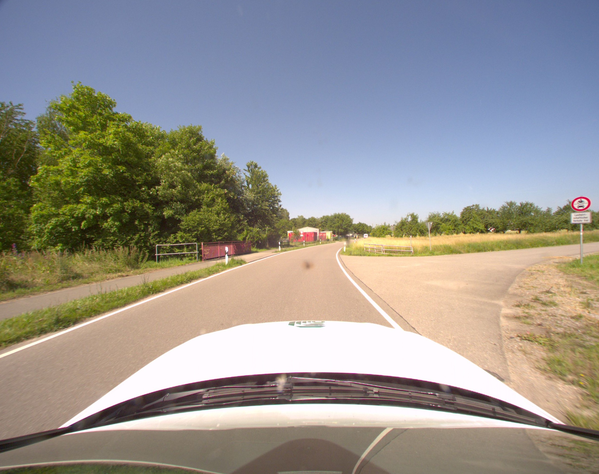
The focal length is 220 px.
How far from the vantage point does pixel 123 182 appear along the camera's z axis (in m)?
16.0

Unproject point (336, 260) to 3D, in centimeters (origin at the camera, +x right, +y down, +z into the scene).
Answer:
(223, 164, 1527)

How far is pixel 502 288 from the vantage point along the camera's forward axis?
20.3 ft

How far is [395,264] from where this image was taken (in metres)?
12.6

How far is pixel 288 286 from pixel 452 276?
6029 millimetres

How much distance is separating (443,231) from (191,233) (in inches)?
2555

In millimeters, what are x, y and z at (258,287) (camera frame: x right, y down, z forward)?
(-1379, 1563, 6850)

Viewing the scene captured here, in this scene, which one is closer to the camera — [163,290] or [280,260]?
[163,290]

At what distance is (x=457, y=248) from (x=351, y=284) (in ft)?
91.5

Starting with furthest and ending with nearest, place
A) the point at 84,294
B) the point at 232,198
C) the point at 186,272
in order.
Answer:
the point at 232,198 > the point at 186,272 > the point at 84,294

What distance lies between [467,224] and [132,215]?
7524 centimetres

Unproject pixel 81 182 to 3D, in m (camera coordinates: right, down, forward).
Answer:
(-13.30, -3.13, 13.42)

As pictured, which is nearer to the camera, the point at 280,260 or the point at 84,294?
the point at 84,294

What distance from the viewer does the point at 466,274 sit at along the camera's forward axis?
28.0 ft

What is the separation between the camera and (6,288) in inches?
256

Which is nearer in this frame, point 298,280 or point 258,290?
point 258,290

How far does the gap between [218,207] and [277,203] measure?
541 inches

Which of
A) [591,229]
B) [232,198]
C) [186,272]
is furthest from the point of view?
[591,229]

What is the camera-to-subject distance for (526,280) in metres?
6.97

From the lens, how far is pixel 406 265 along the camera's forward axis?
12.0m

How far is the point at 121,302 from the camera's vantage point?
17.0ft

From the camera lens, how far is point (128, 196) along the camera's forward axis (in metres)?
16.1

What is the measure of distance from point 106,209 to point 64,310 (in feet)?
42.2
